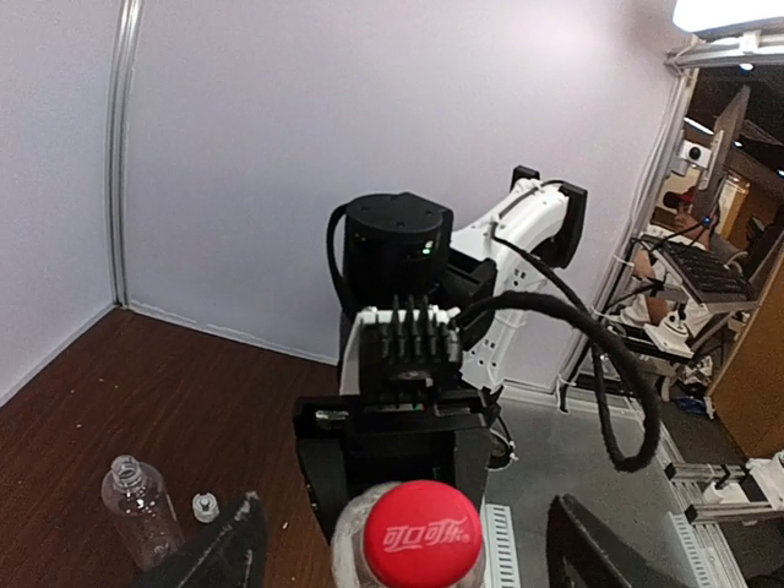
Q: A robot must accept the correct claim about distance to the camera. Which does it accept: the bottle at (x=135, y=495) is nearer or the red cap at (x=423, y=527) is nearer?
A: the red cap is nearer
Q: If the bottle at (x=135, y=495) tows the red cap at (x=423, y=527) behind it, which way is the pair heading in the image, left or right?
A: left
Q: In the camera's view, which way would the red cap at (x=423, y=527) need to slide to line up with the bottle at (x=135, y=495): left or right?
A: left
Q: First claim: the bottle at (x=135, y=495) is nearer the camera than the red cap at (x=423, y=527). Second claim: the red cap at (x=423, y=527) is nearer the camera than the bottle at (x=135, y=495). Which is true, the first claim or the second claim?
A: the second claim
